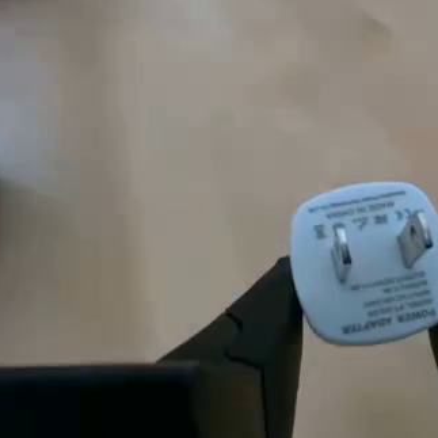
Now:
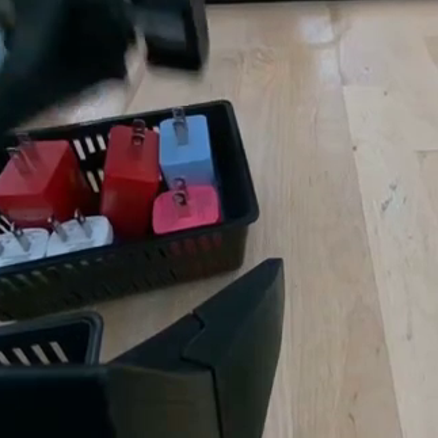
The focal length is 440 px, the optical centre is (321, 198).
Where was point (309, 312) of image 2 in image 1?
[60, 247]
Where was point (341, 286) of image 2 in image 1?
[89, 213]
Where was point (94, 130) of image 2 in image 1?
out of view
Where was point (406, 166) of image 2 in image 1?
[157, 83]
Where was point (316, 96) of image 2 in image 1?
[74, 54]
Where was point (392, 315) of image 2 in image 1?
[136, 218]
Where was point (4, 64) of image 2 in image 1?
moved
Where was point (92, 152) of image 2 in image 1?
out of view
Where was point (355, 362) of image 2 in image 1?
[100, 272]
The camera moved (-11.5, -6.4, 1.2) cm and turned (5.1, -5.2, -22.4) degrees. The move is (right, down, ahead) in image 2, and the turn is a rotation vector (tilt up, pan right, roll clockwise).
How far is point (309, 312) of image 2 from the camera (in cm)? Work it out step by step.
Match in image 1: (60, 247)
Lens distortion: small
Corrected for the turn = (60, 247) rotated by (-5.1, 5.2, 22.4) degrees = (103, 191)
Disparity in x = 103 − 309 = -206 px
Pixels from centre = 103 − 321 = -218 px
Depth = (focal length × move right − pixels from centre × move ahead) ÷ disparity = (440 × (-11.5) − (-218) × 1.2) ÷ (-206) = (-5060 − (-261.6)) ÷ (-206) = -4798.4 ÷ (-206) = 23.3 cm
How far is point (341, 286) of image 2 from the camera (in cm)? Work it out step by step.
Match in image 1: (89, 213)
Lens distortion: small
Corrected for the turn = (89, 213) rotated by (-5.1, 5.2, 22.4) degrees = (141, 172)
Disparity in x = 141 − 341 = -200 px
Pixels from centre = 141 − 321 = -180 px
Depth = (focal length × move right − pixels from centre × move ahead) ÷ disparity = (440 × (-11.5) − (-180) × 1.2) ÷ (-200) = (-5060 − (-216)) ÷ (-200) = -4844 ÷ (-200) = 24.2 cm
